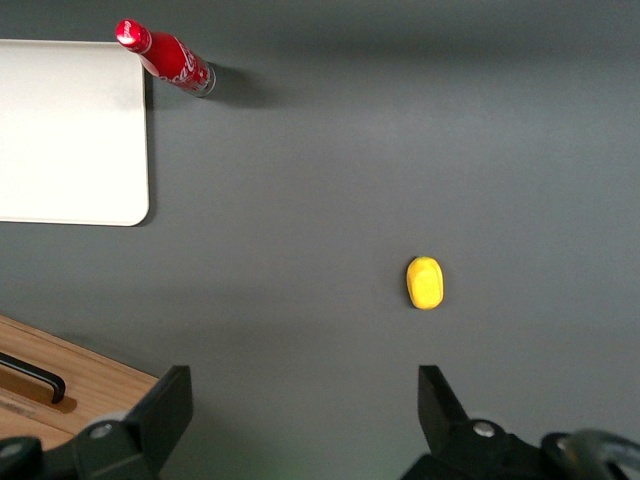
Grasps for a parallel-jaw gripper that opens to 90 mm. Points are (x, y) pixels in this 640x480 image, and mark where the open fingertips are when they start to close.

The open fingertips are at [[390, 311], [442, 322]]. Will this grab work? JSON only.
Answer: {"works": false, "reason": "misses"}

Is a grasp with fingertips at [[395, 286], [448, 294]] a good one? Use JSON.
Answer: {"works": true}

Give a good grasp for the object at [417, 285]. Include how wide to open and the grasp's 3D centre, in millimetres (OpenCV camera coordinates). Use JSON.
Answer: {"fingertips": [[399, 281], [445, 279]], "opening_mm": 68, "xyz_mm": [148, 61, 583]}

